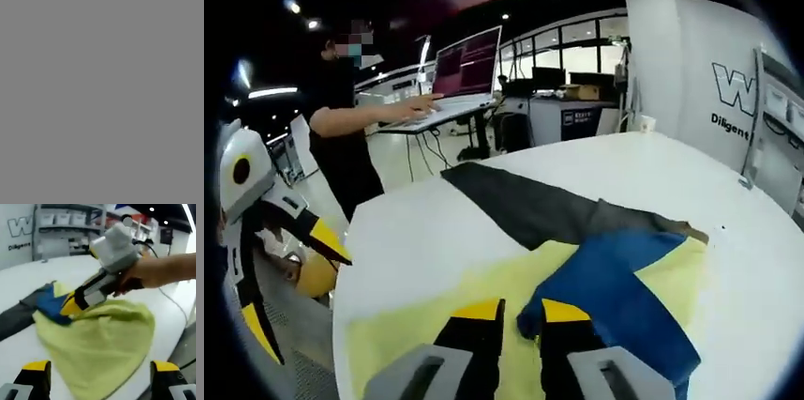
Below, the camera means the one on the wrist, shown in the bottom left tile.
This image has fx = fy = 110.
the white table at pixel (7, 286) depth from viewpoint ... 45.1 centimetres.
the yellow-green garment at pixel (100, 344) depth from viewpoint ... 23.0 centimetres.
the point at (125, 335) depth from viewpoint ... 26.3 centimetres.
the point at (150, 355) depth from viewpoint ... 21.7 centimetres.
the point at (66, 243) depth from viewpoint ... 182.1 centimetres.
the point at (159, 336) depth from viewpoint ... 27.1 centimetres.
depth to the point at (93, 221) ... 263.9 centimetres.
the point at (92, 246) depth from viewpoint ... 17.4 centimetres.
